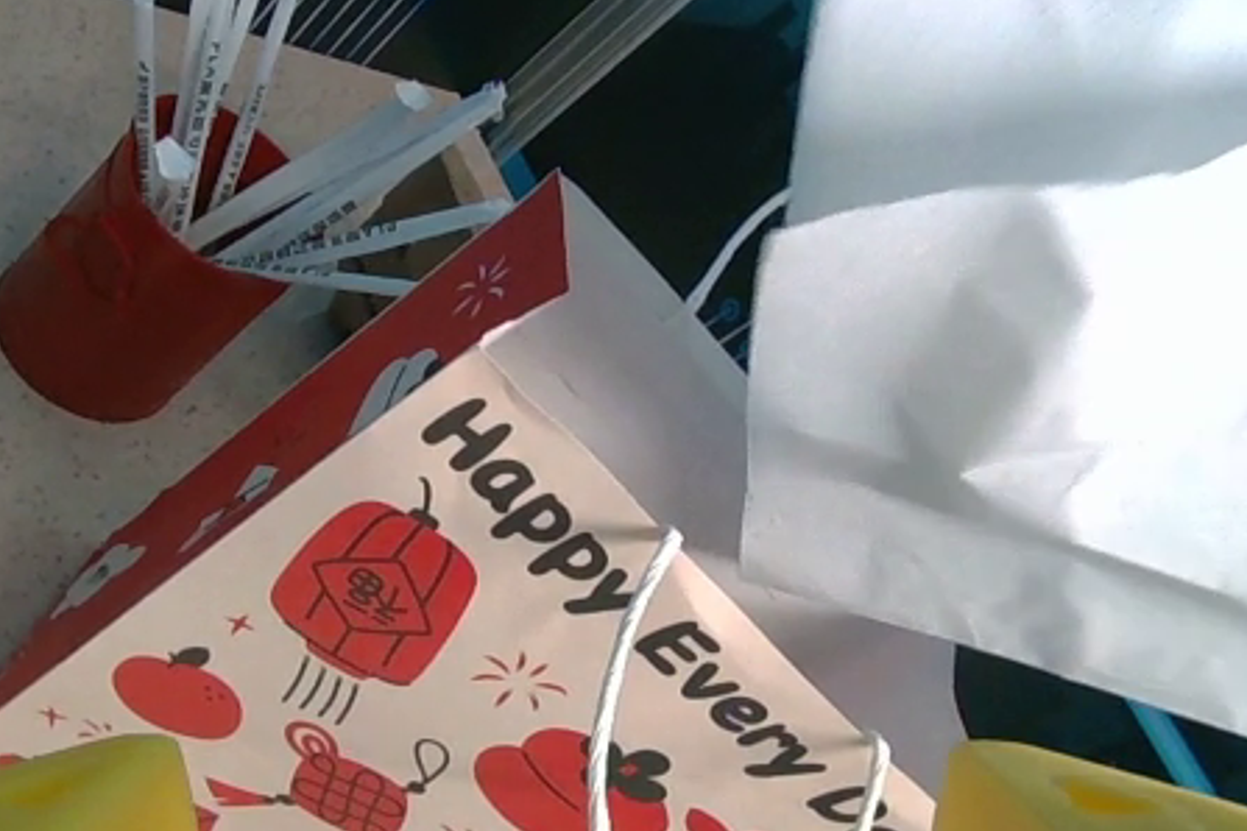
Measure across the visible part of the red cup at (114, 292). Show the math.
Real size ≈ 8.5 cm
Opposite edges: (47, 224), (194, 373)
Size in pixels = √((194 − 47)² + (373 − 224)²) = 209 px
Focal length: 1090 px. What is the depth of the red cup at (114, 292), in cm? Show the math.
Depth = focal length × real size / size in pixels = 1090 × 8.5 / 209 = 44.3 cm
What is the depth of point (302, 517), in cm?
26.8
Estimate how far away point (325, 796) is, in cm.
32.4
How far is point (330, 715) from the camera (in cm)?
30.3
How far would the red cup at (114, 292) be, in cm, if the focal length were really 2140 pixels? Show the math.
Depth = focal length × real size / size in pixels = 2140 × 8.5 / 209 = 87.0 cm
